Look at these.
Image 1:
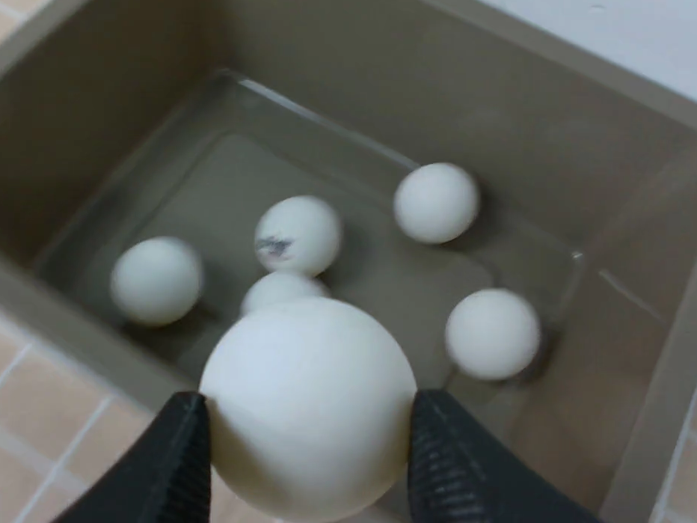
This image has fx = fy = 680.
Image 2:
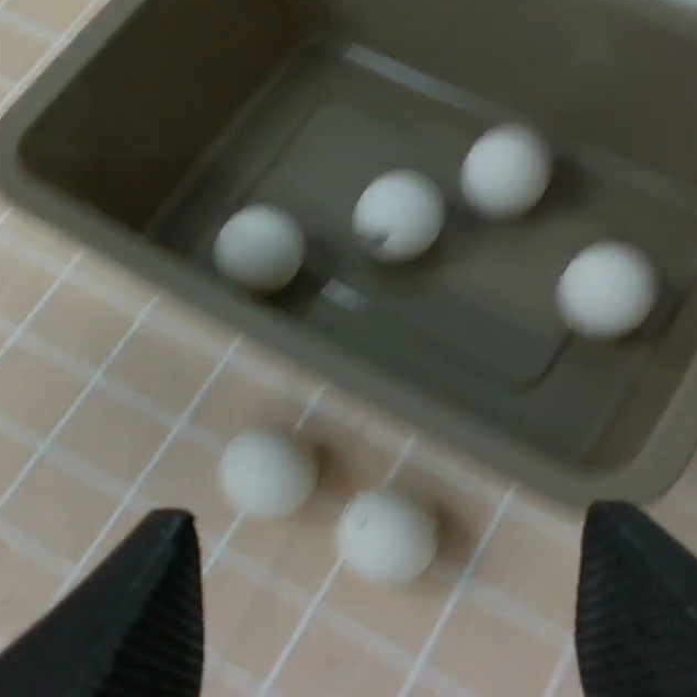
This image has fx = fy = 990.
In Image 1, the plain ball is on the left.
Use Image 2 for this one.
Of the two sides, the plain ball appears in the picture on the right.
